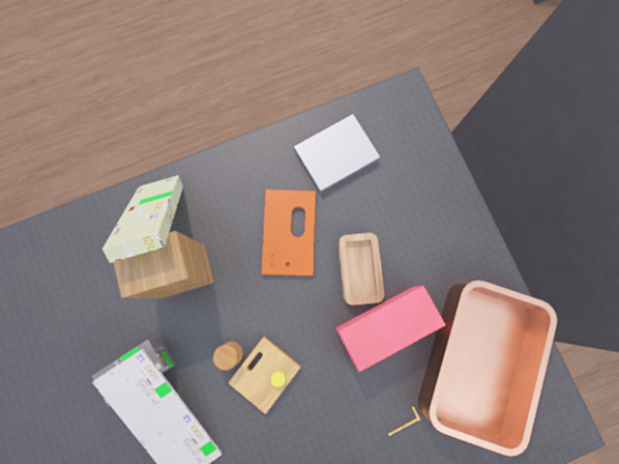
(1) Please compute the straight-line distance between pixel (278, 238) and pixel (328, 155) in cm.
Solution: 13.5cm
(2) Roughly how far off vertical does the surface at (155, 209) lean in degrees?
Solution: 36 deg
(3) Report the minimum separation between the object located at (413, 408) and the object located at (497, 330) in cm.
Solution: 0.5cm
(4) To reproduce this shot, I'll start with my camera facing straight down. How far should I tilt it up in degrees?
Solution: 9 deg
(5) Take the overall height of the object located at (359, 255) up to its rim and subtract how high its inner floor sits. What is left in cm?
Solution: 1.2cm
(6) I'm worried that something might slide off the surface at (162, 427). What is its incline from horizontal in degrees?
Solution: 18 deg
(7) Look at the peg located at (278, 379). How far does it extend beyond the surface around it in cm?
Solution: 1.1cm
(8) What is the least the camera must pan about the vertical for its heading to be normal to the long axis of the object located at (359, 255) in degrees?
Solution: 85 deg
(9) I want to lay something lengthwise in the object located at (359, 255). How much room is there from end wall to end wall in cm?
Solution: 7.4cm
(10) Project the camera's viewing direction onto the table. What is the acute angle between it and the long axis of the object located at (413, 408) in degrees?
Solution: 64 deg
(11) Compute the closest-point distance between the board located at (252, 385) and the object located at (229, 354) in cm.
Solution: 0.6cm
